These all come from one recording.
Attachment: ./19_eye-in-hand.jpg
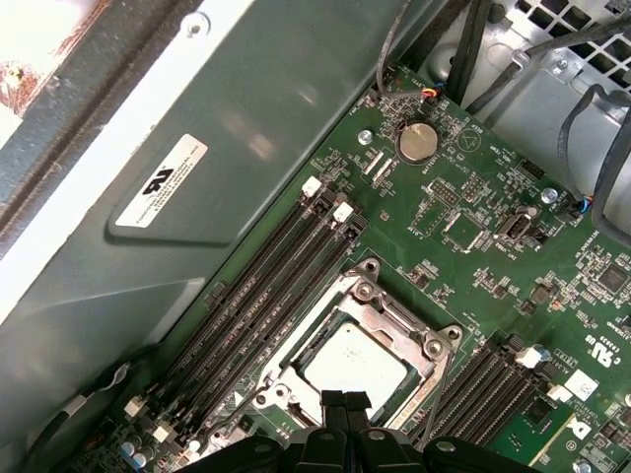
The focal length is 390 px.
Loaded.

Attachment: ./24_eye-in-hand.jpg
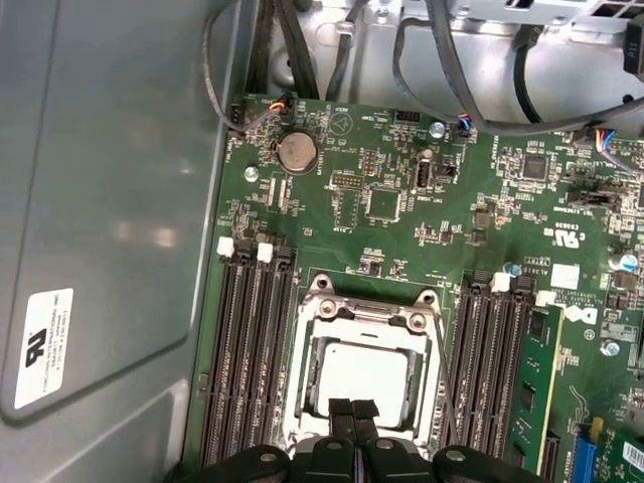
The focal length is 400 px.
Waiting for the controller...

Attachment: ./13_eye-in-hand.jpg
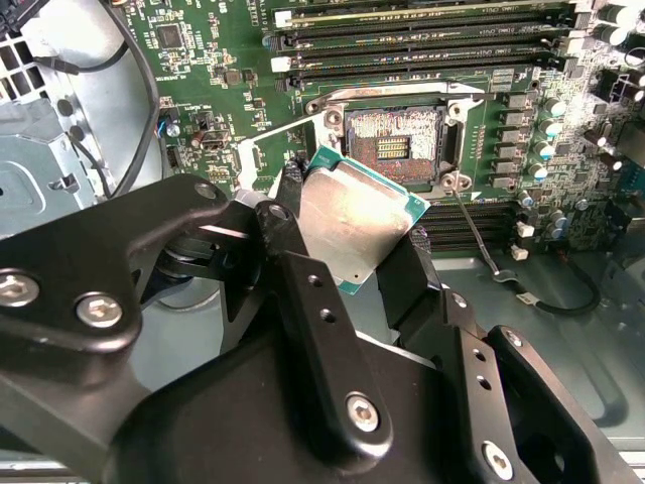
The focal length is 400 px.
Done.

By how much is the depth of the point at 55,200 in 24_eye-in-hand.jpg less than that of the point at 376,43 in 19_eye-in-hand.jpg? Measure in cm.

7.6 centimetres.

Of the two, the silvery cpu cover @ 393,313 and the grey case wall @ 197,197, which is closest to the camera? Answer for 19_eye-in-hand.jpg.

The grey case wall.

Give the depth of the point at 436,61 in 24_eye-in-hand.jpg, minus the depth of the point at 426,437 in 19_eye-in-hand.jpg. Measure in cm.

2.9 centimetres.

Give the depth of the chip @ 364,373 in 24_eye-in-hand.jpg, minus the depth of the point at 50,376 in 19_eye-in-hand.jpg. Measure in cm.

6.1 centimetres.

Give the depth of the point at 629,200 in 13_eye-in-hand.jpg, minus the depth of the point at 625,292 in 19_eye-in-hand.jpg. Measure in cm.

5.8 centimetres.

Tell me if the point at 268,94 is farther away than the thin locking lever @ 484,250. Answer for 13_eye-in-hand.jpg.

No.

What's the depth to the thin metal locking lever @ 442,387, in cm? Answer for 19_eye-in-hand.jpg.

19.7 centimetres.

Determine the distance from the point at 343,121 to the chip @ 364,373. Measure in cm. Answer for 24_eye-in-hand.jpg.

13.2 centimetres.

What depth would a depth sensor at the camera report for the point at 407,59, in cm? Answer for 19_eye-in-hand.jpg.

22.4 centimetres.

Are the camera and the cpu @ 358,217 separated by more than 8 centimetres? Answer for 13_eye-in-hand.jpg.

Yes.

